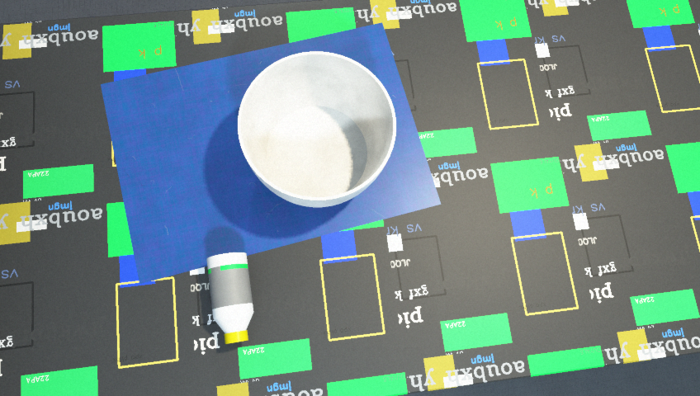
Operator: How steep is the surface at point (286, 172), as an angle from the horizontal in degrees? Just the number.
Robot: 0
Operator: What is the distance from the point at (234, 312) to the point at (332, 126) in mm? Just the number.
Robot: 306
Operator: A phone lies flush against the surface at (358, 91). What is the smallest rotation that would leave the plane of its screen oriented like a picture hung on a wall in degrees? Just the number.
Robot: 10
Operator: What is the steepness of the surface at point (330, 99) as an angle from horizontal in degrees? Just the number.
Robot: 71
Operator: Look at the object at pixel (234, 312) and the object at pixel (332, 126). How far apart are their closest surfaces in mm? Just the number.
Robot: 89
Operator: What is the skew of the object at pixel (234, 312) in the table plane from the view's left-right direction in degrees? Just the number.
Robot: 80
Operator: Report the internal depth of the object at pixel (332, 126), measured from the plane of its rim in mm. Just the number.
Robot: 118
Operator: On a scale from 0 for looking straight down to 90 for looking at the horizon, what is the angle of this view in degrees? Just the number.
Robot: 14
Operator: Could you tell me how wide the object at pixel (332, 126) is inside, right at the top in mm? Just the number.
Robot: 194
